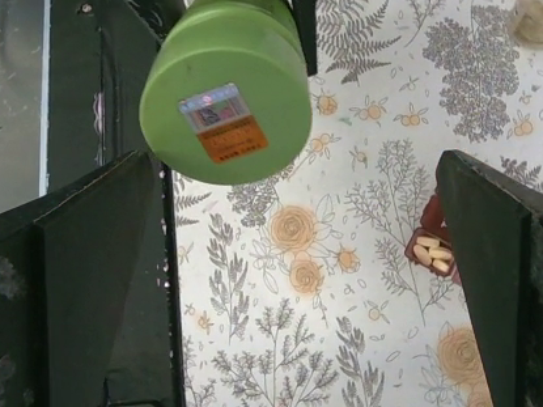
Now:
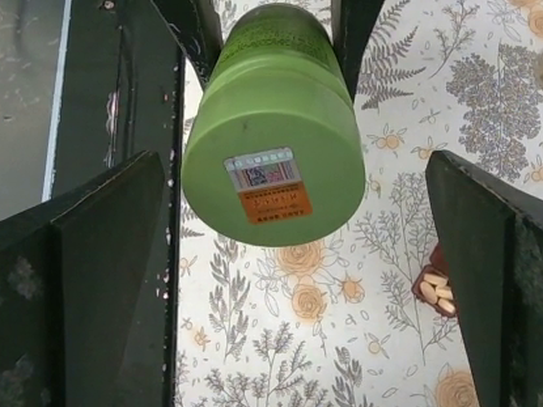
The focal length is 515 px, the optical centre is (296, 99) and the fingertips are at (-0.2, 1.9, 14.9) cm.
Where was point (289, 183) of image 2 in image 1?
[240, 118]
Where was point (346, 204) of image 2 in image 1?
[298, 134]
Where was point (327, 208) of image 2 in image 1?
[282, 139]
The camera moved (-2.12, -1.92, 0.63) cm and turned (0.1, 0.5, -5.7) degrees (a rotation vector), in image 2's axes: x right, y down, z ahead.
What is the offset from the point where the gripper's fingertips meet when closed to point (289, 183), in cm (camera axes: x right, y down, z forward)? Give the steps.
Same point in image 1: (240, 118)
Lens distortion: small
With the camera's turn undone = (240, 118) rotated by (-0.1, -0.5, 5.7) degrees = (234, 113)
Shift in y = 113 - 183 = -70 px
Pixels from centre = 113 - 99 = 14 px
Depth = (focal length · move down - pixels from centre · move ahead) / shift = (515 · (-1.92) - 14 · 0.63) / (-70) = (-988.8 - 8.82) / (-70) = -997.62 / (-70) = 14.3 cm
Right of the camera = (x - centre x) · depth / focal length = (289 - 296) · 14.3 / 515 = -0.2 cm
Down from the camera = (y - centre y) · depth / focal length = (183 - 99) · 14.3 / 515 = 2.3 cm
Offset = (right, down, depth) - fingertips = (-0.2, 2.3, 14.3) - (-0.2, 1.9, 14.9) = (0.0, 0.4, -0.6) cm
Between the fingers? yes
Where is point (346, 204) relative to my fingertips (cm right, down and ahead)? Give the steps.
Same point in image 1: (298, 134)
Lens distortion: small
With the camera's turn undone = (298, 134) rotated by (-0.1, -0.5, 5.7) degrees = (290, 135)
Shift in y = 135 - 204 = -69 px
Pixels from centre = 135 - 99 = 36 px
Depth = (focal length · move down - pixels from centre · move ahead) / shift = (515 · (-1.92) - 36 · 0.63) / (-69) = (-988.8 - 22.68) / (-69) = -1011.48 / (-69) = 14.7 cm
Right of the camera = (x - centre x) · depth / focal length = (346 - 296) · 14.7 / 515 = 1.4 cm
Down from the camera = (y - centre y) · depth / focal length = (204 - 99) · 14.7 / 515 = 3.0 cm
Offset = (right, down, depth) - fingertips = (1.4, 3.0, 14.7) - (-0.2, 1.9, 14.9) = (1.6, 1.1, -0.2) cm
Between the fingers? yes
